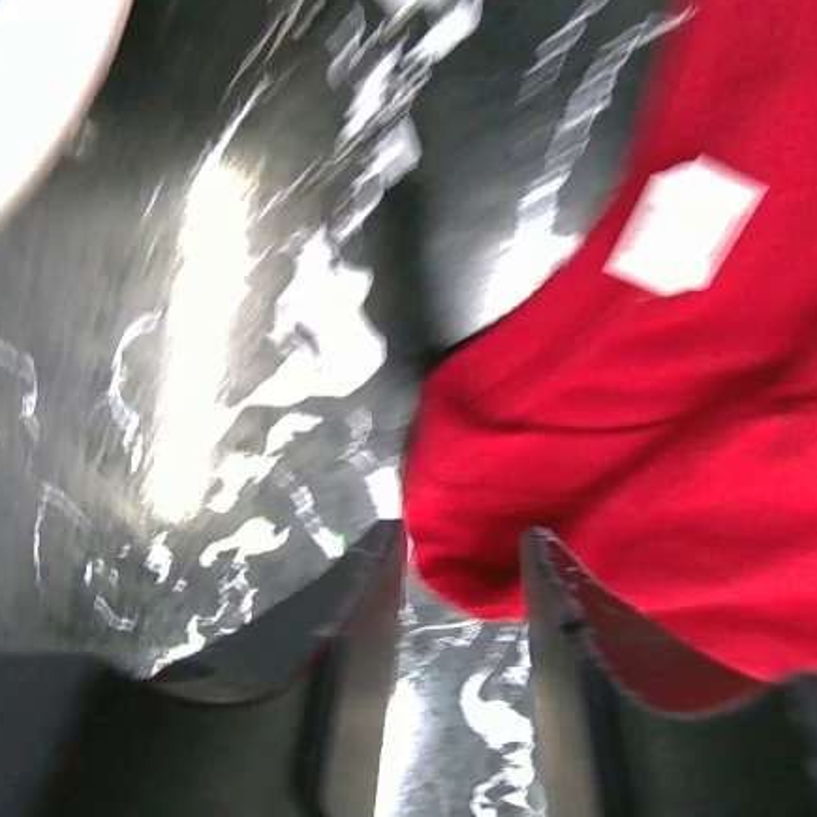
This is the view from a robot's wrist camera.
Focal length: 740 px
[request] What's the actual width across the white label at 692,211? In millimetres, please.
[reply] 26 mm
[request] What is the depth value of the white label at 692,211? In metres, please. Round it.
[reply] 0.17 m
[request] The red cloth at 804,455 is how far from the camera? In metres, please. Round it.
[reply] 0.20 m
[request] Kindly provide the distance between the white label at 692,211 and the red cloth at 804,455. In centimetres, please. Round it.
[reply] 7 cm
